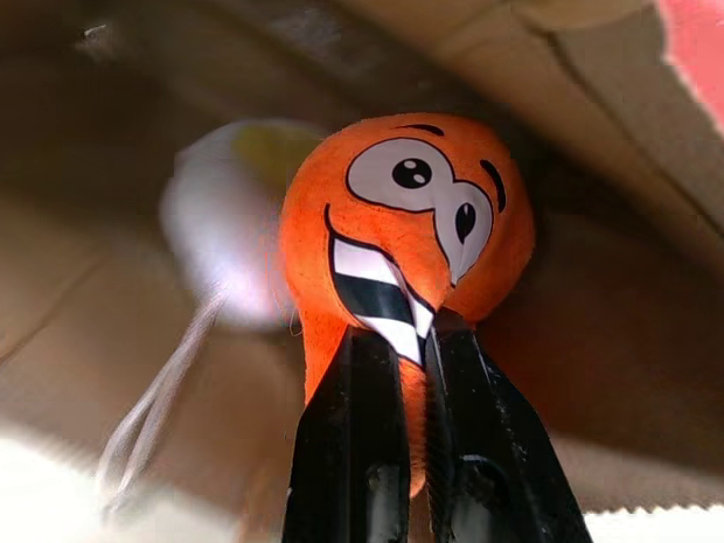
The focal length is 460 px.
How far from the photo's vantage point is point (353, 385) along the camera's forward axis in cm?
7.1

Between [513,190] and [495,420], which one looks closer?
[495,420]

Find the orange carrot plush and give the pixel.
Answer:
[408, 224]

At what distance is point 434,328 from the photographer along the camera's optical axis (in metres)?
0.080

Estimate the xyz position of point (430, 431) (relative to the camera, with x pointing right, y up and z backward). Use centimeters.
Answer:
(1.1, -2.6, -7.5)

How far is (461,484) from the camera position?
6.2cm

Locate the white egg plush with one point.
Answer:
(227, 218)

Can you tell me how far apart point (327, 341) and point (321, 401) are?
20 millimetres

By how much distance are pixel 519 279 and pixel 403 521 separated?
0.075 meters

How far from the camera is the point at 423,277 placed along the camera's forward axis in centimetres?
8.2

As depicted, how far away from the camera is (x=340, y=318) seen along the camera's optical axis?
8.4cm

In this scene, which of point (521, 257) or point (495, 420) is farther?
point (521, 257)

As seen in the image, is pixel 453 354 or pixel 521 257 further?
pixel 521 257

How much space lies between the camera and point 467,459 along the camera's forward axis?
62 mm

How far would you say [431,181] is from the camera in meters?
0.091

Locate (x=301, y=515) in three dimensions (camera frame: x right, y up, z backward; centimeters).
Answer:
(-0.7, -3.0, -5.6)

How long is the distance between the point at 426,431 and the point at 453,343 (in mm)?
15

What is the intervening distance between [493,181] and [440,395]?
0.051 m

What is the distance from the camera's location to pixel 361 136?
0.102 m
